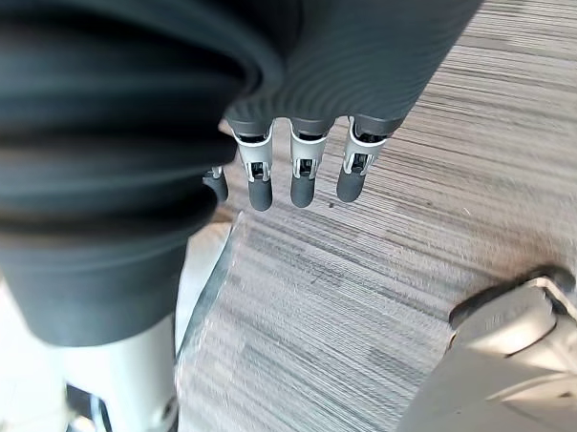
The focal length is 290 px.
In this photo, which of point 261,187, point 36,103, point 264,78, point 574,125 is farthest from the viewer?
point 574,125

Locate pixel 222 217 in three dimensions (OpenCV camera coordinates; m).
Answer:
(-0.165, 0.005, 0.719)

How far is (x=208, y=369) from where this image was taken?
2.283 feet

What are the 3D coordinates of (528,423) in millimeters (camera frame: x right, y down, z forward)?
(132, 114, 152)

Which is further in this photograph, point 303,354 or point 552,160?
point 303,354

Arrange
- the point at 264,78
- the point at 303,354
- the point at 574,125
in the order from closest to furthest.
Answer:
the point at 264,78 < the point at 574,125 < the point at 303,354

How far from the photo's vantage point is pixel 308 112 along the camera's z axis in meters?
0.082

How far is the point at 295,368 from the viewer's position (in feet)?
1.991

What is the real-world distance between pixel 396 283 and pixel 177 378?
60.4 cm

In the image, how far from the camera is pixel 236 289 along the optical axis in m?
0.683

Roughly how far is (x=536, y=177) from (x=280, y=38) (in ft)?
1.901

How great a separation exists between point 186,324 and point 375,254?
45.1cm

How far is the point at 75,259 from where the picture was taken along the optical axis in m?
0.048

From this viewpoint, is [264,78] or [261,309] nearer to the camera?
[264,78]

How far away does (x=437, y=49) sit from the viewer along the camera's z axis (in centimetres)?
6.8

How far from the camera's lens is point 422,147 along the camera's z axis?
0.545 metres

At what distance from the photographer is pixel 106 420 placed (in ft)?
0.227

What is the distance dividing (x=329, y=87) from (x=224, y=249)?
664mm

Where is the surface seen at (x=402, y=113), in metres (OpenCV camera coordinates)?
(0.038, -0.034, 0.097)

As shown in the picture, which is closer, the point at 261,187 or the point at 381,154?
the point at 261,187

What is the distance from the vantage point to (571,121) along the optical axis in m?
0.457

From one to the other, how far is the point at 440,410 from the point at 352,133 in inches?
8.26

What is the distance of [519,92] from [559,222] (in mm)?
224
